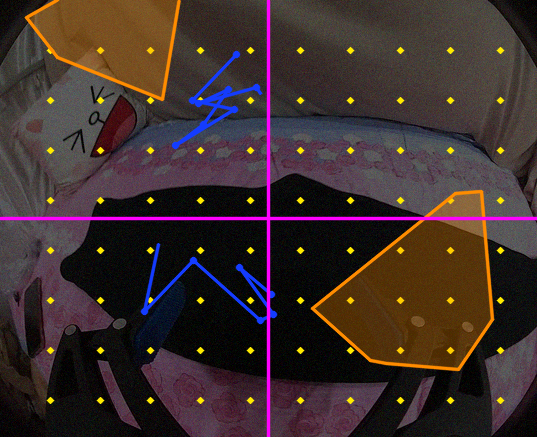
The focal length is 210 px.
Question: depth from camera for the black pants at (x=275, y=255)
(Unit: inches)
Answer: ~8 inches.

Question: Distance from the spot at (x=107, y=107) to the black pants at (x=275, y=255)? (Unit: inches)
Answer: ~22 inches.

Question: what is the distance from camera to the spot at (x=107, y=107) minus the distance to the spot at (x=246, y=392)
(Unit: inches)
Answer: ~9 inches.

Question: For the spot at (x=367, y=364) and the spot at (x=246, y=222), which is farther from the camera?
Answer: The spot at (x=246, y=222).

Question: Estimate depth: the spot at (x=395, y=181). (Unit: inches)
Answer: ~11 inches.

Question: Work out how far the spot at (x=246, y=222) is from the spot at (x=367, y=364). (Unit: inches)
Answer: ~8 inches.

